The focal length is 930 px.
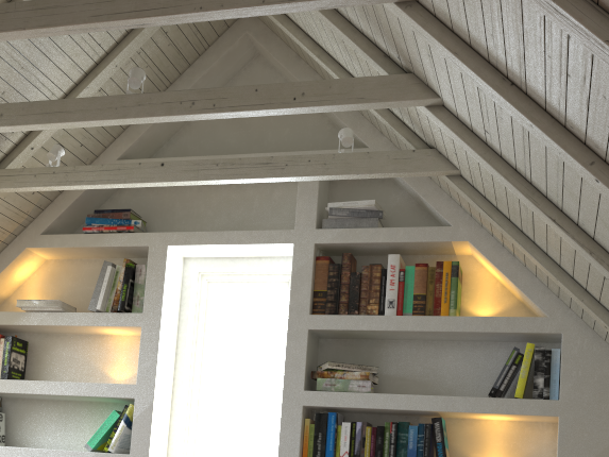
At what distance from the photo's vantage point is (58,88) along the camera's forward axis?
13.3 ft

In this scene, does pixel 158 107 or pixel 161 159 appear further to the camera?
pixel 161 159

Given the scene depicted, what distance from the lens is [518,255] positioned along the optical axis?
384cm

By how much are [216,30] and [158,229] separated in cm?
95

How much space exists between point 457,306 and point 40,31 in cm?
207

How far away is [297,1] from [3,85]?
1784 millimetres

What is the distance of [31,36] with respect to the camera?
2.73 m

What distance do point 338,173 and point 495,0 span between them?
163 centimetres

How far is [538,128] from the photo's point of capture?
229 centimetres

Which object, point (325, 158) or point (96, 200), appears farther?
point (96, 200)

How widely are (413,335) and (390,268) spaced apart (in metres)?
0.30

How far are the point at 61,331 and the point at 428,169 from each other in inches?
79.2

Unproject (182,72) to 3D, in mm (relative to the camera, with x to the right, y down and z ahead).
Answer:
(-579, -719, 4568)

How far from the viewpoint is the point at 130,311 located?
171 inches

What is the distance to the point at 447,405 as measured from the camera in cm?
380

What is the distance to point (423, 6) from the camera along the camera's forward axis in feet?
8.07

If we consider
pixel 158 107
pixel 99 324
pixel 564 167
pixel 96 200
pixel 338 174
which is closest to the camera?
pixel 564 167

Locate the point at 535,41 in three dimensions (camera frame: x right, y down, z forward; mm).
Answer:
(464, -367, 2041)

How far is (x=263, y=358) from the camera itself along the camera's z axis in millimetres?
4433

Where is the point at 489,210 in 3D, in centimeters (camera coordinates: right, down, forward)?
(66, -5, 350)

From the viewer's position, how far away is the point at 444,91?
289cm

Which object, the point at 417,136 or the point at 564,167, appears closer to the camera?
the point at 564,167

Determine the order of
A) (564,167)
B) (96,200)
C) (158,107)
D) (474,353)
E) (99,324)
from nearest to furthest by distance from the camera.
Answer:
(564,167) → (158,107) → (474,353) → (99,324) → (96,200)
